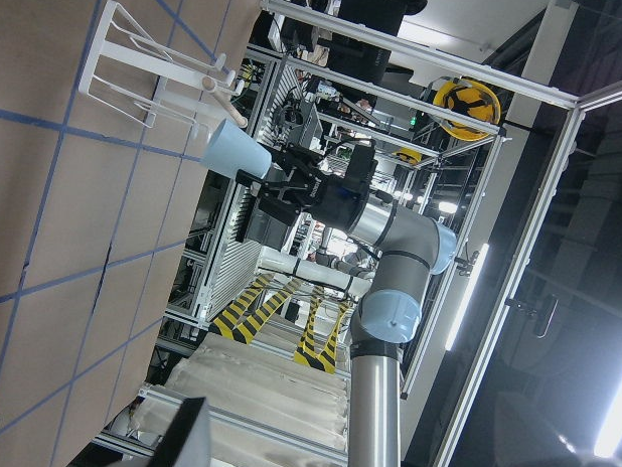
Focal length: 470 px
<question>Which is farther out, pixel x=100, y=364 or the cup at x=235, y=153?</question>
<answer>pixel x=100, y=364</answer>
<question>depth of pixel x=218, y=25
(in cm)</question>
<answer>approx. 105.4 cm</answer>
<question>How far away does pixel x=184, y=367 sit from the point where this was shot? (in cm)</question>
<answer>approx. 194.8 cm</answer>
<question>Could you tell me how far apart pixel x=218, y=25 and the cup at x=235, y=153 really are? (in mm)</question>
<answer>approx. 556 mm</answer>
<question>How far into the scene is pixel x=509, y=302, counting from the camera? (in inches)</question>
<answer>approx. 52.4 in</answer>
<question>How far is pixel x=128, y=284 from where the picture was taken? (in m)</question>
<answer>approx. 0.996 m</answer>
